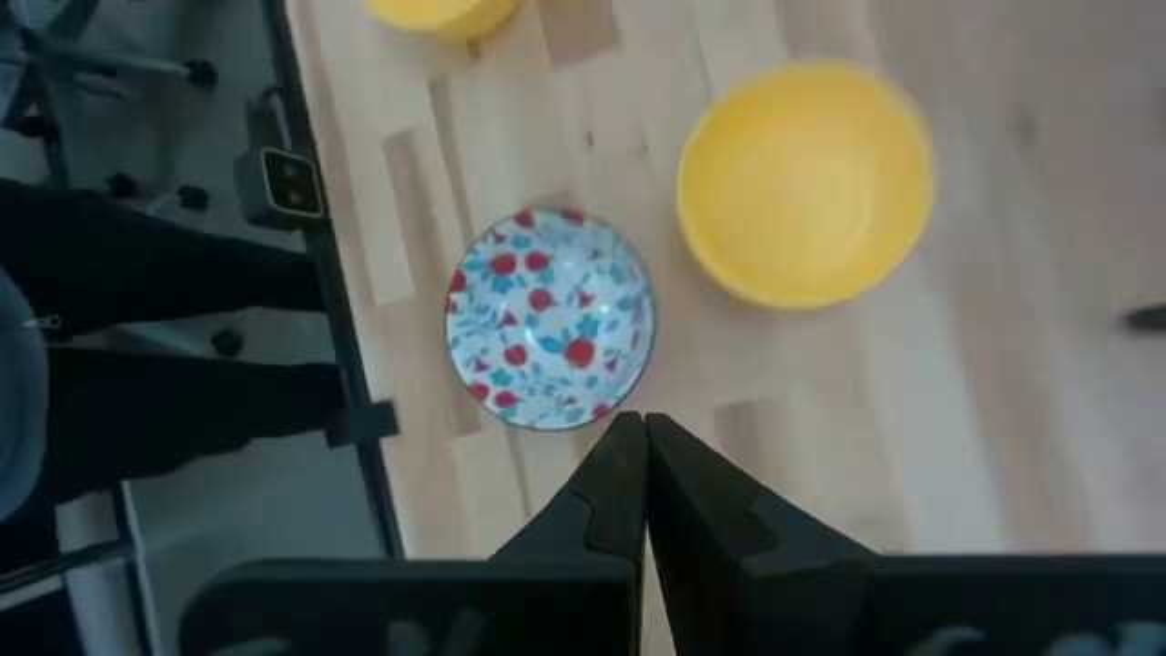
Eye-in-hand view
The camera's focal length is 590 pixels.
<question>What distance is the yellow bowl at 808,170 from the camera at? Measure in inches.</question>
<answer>12.9 in</answer>
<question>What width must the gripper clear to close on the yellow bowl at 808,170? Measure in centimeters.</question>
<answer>11.9 cm</answer>
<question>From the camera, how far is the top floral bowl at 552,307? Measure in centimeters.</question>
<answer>36.6 cm</answer>
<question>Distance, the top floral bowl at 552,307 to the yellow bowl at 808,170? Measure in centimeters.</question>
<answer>16.6 cm</answer>
